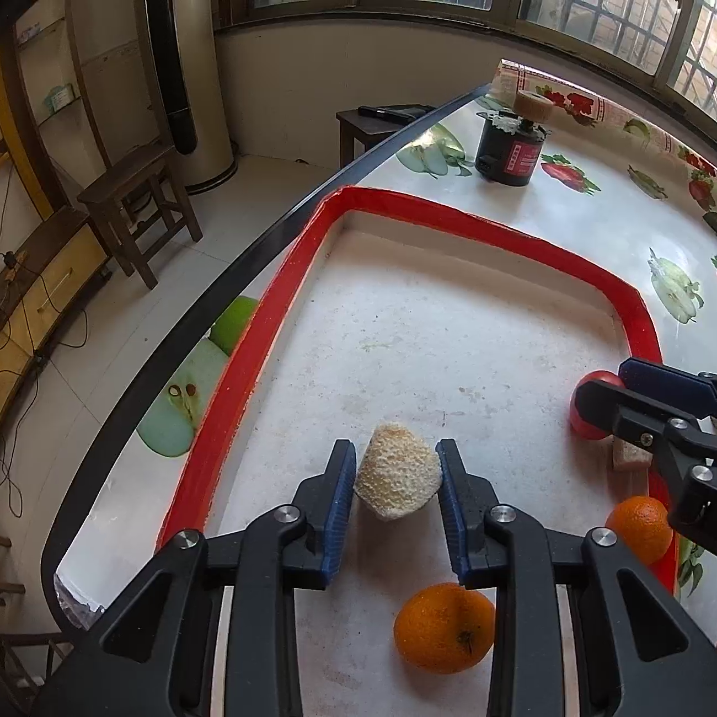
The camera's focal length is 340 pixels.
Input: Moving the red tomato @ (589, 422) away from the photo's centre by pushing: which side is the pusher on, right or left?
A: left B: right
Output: A
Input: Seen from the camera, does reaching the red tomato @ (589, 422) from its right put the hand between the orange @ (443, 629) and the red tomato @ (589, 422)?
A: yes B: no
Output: B
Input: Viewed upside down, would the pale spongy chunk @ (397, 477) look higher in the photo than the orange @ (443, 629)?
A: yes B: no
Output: B
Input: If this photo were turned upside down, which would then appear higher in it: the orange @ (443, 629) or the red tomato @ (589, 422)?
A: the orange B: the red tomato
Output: A
